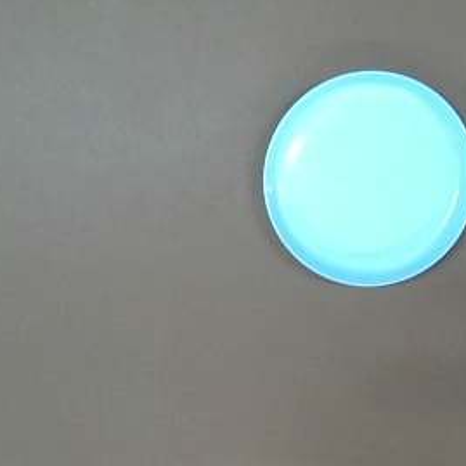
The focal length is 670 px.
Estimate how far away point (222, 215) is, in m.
0.619
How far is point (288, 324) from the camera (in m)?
0.633
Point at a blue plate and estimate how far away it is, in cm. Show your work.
Position in the image: (371, 161)
Edge pixels: (294, 254), (446, 102)
Apparent span = √((446 − 294)² + (254 − 102)²) = 215 px
Real span ≈ 18.5 cm
Distance from the camera = focal length × real span ÷ apparent span = 670 × 18.5 ÷ 215 = 57.7 cm
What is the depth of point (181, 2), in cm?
58.8
